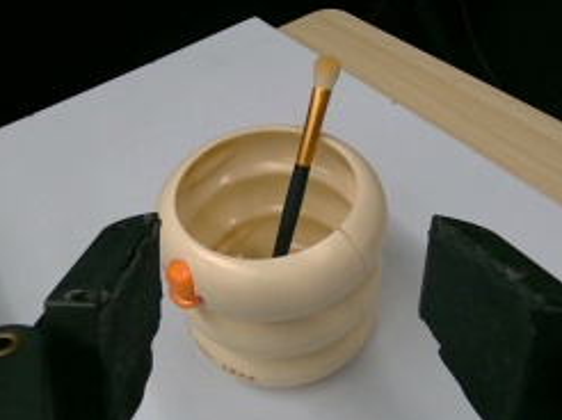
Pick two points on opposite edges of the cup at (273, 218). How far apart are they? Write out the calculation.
Physical size ~ 12.6 cm
Endpoints: (273, 126), (273, 386)
Size in the image = 386 - 126 = 260 px
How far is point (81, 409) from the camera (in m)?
0.07
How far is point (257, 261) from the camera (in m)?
0.19
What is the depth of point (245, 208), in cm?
27.5
